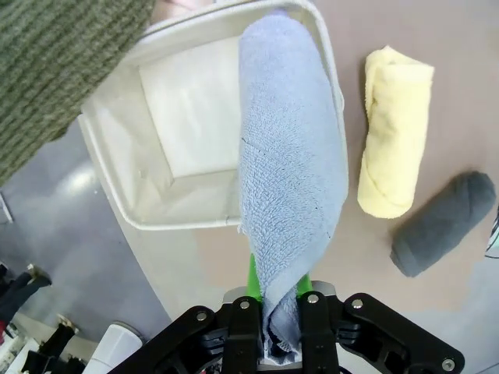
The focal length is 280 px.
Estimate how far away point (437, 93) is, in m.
0.328
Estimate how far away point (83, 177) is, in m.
1.642
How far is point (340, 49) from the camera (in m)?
0.332
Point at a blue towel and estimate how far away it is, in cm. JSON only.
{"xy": [293, 173], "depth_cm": 13.5}
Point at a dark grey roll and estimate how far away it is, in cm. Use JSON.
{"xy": [444, 221], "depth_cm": 35.3}
